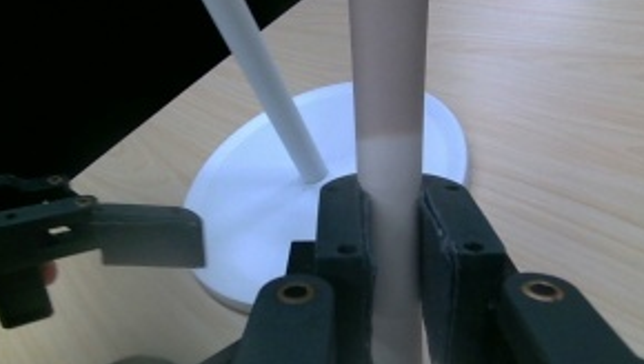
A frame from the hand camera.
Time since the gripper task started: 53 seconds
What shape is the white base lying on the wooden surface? The white base is a flat, round disc.
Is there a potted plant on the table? No, there isn't.
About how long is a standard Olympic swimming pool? A standard Olympic swimming pool is 50 metres long.
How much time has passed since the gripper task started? 53 seconds
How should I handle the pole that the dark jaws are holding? Grip it firmly but gently and keep it steady so it doesn't slip or tip over.
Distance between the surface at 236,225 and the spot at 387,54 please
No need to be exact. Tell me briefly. Straight line: 0.26 m.
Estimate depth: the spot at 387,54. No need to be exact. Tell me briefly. I'd say 0.08 m.
